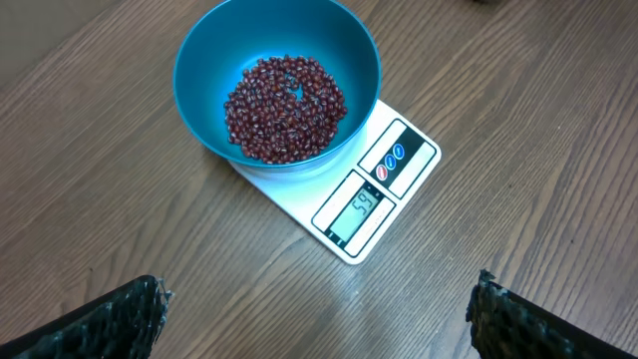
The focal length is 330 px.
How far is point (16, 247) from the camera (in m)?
0.32
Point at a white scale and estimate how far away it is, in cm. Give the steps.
Pixel: (344, 193)
Endpoints: (292, 216), (386, 105)
Apparent size = sqrt((386 - 292)^2 + (216 - 105)^2) = 145 px
Real size ≈ 15.0 cm
Distance = focal length * real size / apparent size = 330 * 15.0 / 145 = 34.1 cm
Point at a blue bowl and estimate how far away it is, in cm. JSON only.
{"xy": [251, 30], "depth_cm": 30.6}
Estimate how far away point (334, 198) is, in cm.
31.1
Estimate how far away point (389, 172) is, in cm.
32.1
